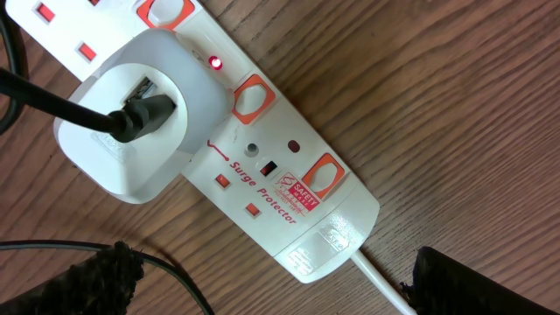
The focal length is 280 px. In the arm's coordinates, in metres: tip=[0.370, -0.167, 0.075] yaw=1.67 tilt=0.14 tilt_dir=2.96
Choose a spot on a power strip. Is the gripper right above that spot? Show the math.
Power strip: at (267, 170)
Where the gripper would land: (273, 191)
Error right in the image ≈ -0.003 m
Error up in the image ≈ 0.011 m
Image right, in the arm's axes = (cos(yaw), sin(yaw)) = (cos(1.67), sin(1.67)) = (-0.099, 0.995)
Image up, in the arm's axes = (-sin(yaw), cos(yaw)) = (-0.995, -0.099)
Move = error right × image right + error up × image up = -0.003 × (-0.099, 0.995) + 0.011 × (-0.995, -0.099) = (-0.011, -0.004) m
New position = tip + move = (0.370, -0.167) + (-0.011, -0.004) = (0.359, -0.171) m
Distance to move = √((-0.011)² + (-0.004)²) = 0.012 m
Lined up (within 0.02 m)? 0.012 < 0.02, so yes
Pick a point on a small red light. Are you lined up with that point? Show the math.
Small red light: at (214, 60)
Where the gripper would land: (273, 191)
Error right in the image ≈ -0.027 m
Error up in the image ≈ 0.064 m
Image right, in the arm's axes = (cos(yaw), sin(yaw)) = (cos(1.67), sin(1.67)) = (-0.099, 0.995)
Image up, in the arm's axes = (-sin(yaw), cos(yaw)) = (-0.995, -0.099)
Move = error right × image right + error up × image up = -0.027 × (-0.099, 0.995) + 0.064 × (-0.995, -0.099) = (-0.061, -0.033) m
New position = tip + move = (0.370, -0.167) + (-0.061, -0.033) = (0.309, -0.200) m
Distance to move = √((-0.061)² + (-0.033)²) = 0.069 m
Lined up (within 0.02 m)? 0.069 ≥ 0.02, so no
